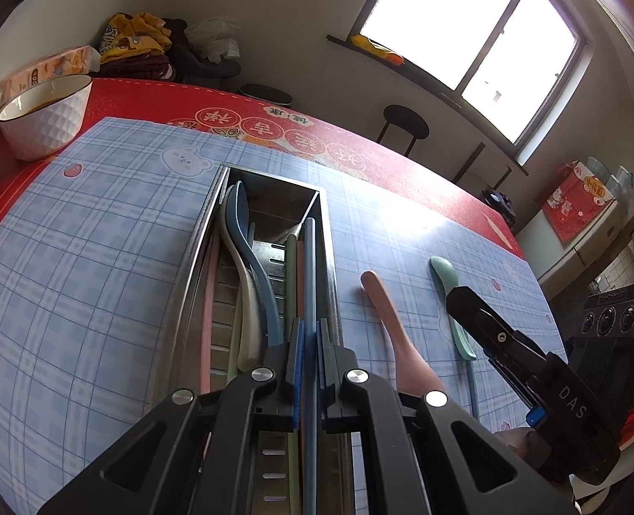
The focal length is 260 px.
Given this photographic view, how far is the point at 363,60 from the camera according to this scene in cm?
88.8

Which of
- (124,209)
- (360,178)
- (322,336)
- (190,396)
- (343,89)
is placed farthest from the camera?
(343,89)

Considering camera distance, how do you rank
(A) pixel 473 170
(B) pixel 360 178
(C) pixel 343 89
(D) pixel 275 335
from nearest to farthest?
(D) pixel 275 335 → (B) pixel 360 178 → (C) pixel 343 89 → (A) pixel 473 170

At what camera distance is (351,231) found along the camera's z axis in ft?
0.902

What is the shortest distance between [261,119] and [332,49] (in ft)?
2.747

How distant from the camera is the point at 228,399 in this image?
0.214ft

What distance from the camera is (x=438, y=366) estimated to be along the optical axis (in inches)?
8.12

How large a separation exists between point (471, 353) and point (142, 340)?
0.283 m

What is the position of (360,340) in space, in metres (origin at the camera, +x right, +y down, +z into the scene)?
(0.034, 0.065, 0.193)

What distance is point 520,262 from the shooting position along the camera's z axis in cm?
50.7

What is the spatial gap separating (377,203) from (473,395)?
266 mm

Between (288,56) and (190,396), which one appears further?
(288,56)

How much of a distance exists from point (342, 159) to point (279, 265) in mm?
255

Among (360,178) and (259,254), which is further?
(360,178)

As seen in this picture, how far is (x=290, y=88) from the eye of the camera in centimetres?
97.8

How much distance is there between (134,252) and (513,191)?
206.4 centimetres

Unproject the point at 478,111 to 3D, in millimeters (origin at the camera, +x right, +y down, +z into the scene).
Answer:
(958, -855, 1121)

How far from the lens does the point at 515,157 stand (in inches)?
51.38

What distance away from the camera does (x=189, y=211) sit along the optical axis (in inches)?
7.98

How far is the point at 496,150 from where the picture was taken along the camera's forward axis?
47.38 inches

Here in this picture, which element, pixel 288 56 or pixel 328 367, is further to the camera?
pixel 288 56

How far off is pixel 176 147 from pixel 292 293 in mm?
221

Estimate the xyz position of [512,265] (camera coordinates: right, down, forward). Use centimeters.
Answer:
(43.9, 1.8, 45.7)
